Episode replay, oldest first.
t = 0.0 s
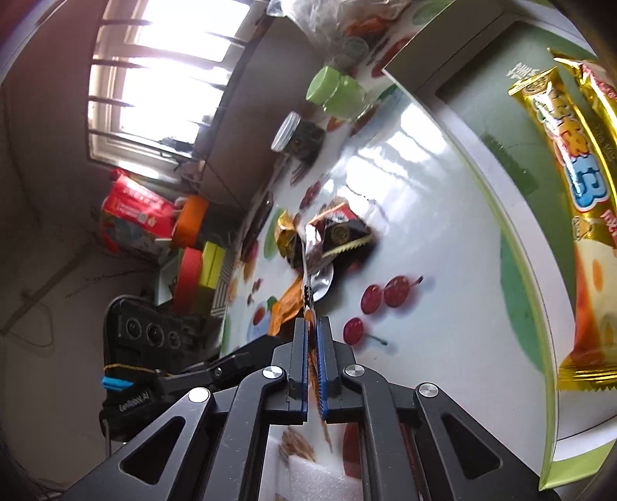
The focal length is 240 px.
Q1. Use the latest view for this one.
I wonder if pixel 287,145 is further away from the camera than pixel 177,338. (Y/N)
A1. Y

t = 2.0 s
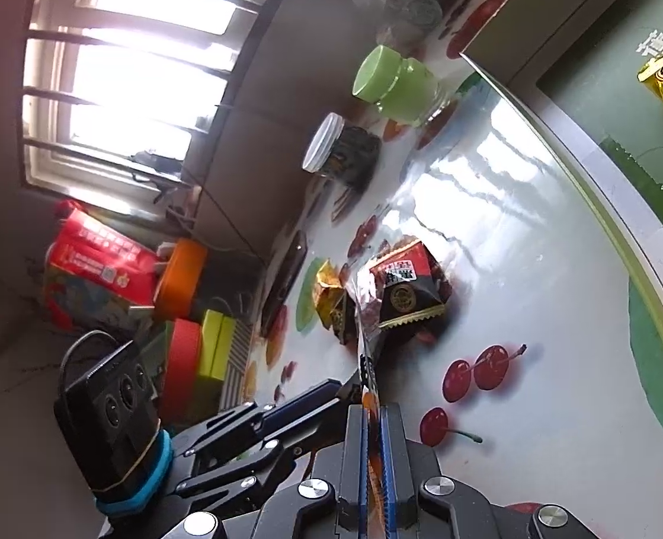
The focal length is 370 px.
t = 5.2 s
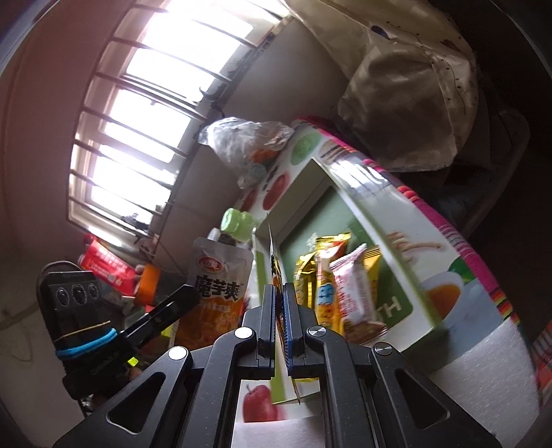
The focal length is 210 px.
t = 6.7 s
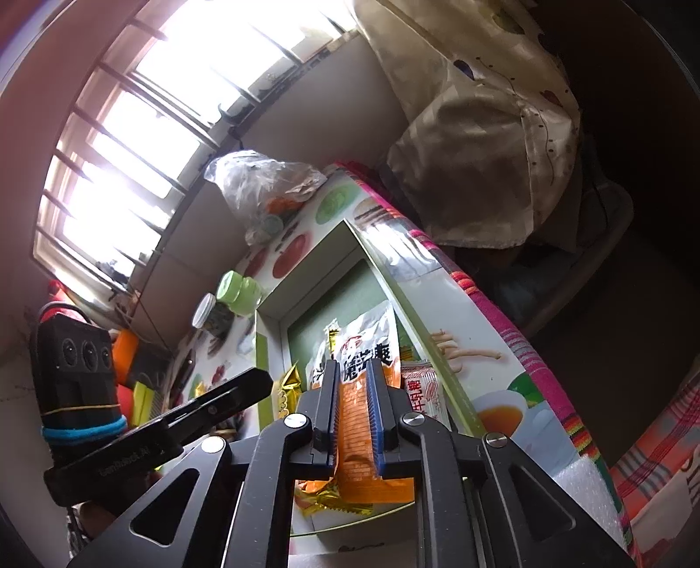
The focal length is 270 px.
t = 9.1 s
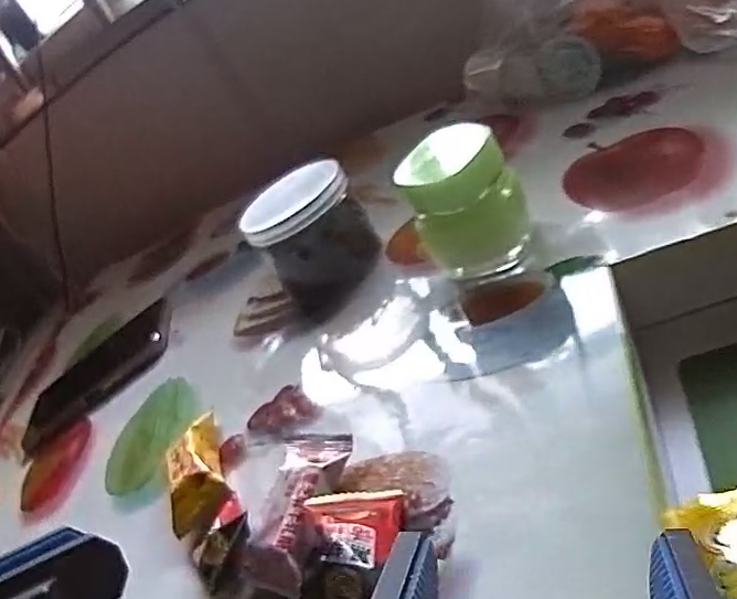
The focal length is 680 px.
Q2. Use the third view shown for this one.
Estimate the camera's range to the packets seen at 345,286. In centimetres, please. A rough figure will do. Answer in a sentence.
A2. From the lens, the packets seen at 345,286 are about 13 centimetres away.

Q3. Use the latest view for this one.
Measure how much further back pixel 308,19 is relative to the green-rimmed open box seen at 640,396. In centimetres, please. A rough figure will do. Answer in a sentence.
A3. The additional distance from the camera to pixel 308,19, beyond the green-rimmed open box seen at 640,396, is 39 centimetres.

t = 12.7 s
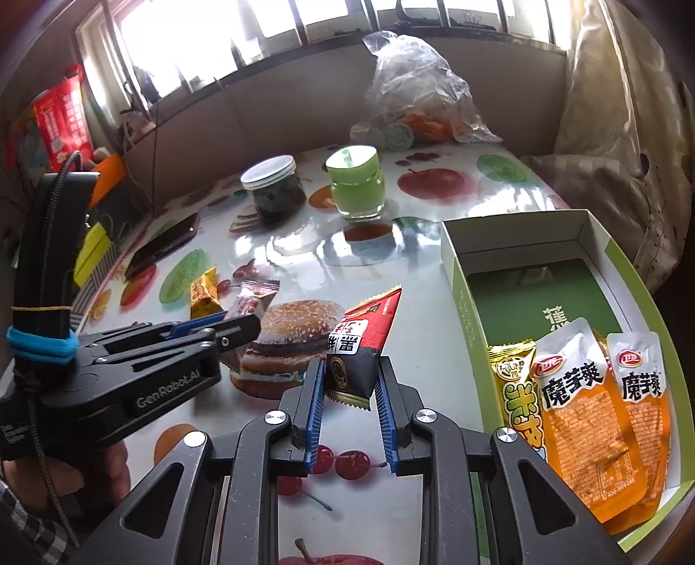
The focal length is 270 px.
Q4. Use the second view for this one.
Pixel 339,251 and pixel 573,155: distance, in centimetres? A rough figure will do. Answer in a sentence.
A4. Measured in 3D, the distance from pixel 339,251 to pixel 573,155 is 26 centimetres.

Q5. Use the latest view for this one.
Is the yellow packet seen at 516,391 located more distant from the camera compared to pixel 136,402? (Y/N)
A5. Y

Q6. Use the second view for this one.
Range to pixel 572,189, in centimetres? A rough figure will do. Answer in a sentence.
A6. The depth of pixel 572,189 is 12 centimetres.

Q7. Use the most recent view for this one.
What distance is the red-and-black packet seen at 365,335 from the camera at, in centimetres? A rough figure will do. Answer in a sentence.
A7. The red-and-black packet seen at 365,335 has a depth from the camera of 11 centimetres.

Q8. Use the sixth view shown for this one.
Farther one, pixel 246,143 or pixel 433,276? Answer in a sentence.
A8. Comparing pixel 433,276 and pixel 246,143, the more distant object is pixel 246,143.

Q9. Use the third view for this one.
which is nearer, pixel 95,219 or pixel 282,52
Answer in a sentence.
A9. Weighing pixel 95,219 against pixel 282,52 for camera distance, the nearer is pixel 282,52.

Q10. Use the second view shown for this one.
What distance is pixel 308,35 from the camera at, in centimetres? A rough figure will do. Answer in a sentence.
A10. The z-distance from the camera to pixel 308,35 is 50 centimetres.

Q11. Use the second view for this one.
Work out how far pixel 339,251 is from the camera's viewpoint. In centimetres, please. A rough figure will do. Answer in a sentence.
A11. By my estimate, pixel 339,251 is 36 centimetres from the camera.

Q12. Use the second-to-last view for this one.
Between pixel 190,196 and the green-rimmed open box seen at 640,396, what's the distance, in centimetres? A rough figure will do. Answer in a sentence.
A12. As the crow flies, pixel 190,196 to the green-rimmed open box seen at 640,396 is 59 centimetres.

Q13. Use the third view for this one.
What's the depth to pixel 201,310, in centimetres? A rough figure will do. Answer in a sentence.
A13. By my estimate, pixel 201,310 is 15 centimetres from the camera.

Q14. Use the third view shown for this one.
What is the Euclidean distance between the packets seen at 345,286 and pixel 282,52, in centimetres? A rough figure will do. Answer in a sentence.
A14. The distance separating the packets seen at 345,286 and pixel 282,52 is roughly 64 centimetres.

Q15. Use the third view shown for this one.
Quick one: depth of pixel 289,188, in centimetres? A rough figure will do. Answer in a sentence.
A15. The distance between the lens and pixel 289,188 is 28 centimetres.

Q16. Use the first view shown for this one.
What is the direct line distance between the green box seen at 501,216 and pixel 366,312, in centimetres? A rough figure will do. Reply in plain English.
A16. Straight-line distance, the green box seen at 501,216 to pixel 366,312: 10 centimetres.

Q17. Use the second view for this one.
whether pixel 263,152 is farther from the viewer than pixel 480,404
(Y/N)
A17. Y

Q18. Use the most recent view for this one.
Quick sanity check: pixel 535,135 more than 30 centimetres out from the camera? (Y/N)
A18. Y

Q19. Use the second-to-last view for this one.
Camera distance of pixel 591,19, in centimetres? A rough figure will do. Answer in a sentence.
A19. The distance between the lens and pixel 591,19 is 42 centimetres.

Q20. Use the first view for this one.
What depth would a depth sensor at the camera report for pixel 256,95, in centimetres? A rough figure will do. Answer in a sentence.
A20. By my estimate, pixel 256,95 is 48 centimetres from the camera.

